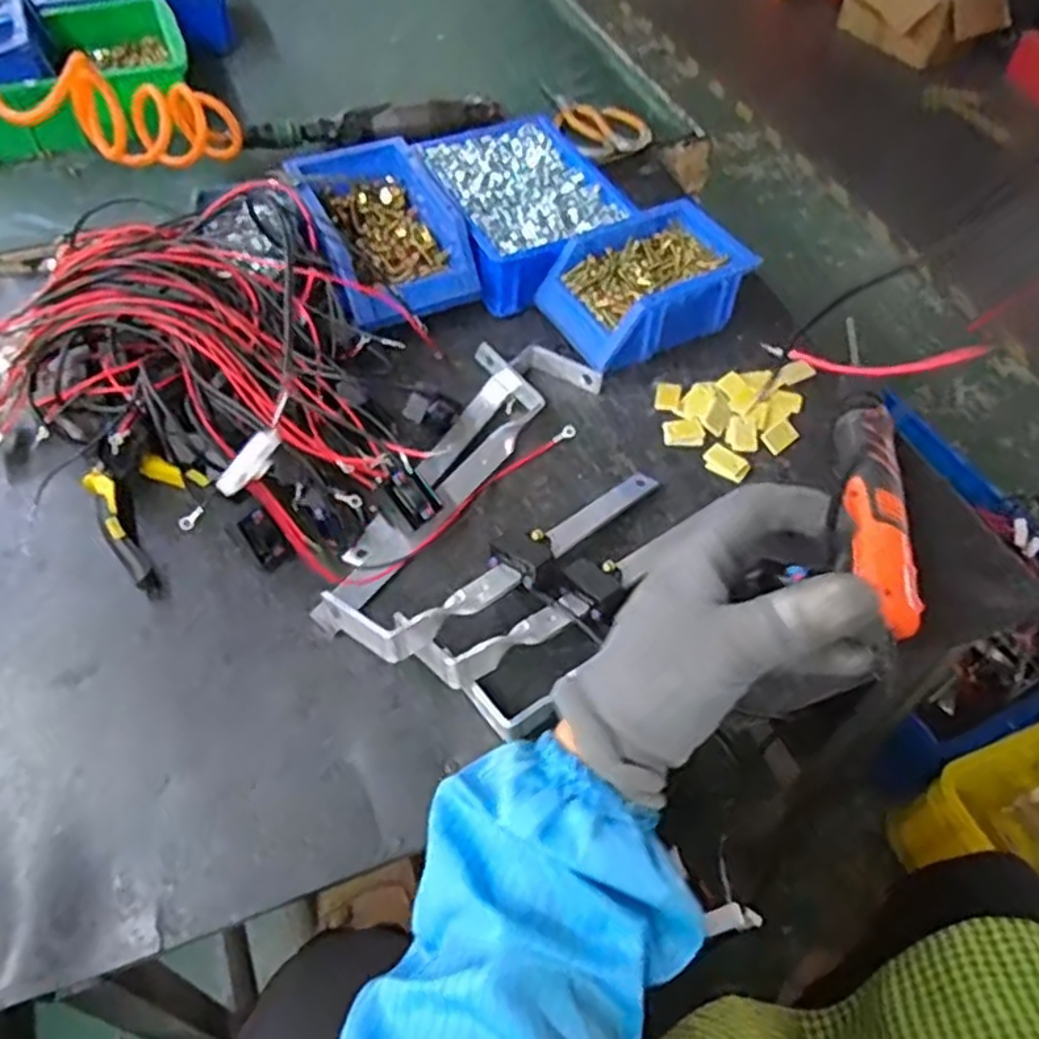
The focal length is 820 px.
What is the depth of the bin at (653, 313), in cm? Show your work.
Opposite edges: (550, 323), (745, 245)
Real size ~ 17.7 cm
Apparent size = sqrt((745 - 550)**2 + (323 - 245)**2) = 210 px
Depth = focal length * real size / apparent size = 820 * 17.7 / 210 = 69.1 cm
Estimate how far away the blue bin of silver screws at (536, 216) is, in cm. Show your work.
Opposite edges: (442, 137), (520, 313)
Real size ~ 17.9 cm
Apparent size = sqrt((520 - 442)**2 + (313 - 137)**2) = 193 px
Depth = focal length * real size / apparent size = 820 * 17.9 / 193 = 76.1 cm
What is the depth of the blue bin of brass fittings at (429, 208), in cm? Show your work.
Opposite edges: (350, 147), (428, 316)
Real size ~ 16.3 cm
Apparent size = sqrt((428 - 350)**2 + (316 - 147)**2) = 186 px
Depth = focal length * real size / apparent size = 820 * 16.3 / 186 = 71.9 cm
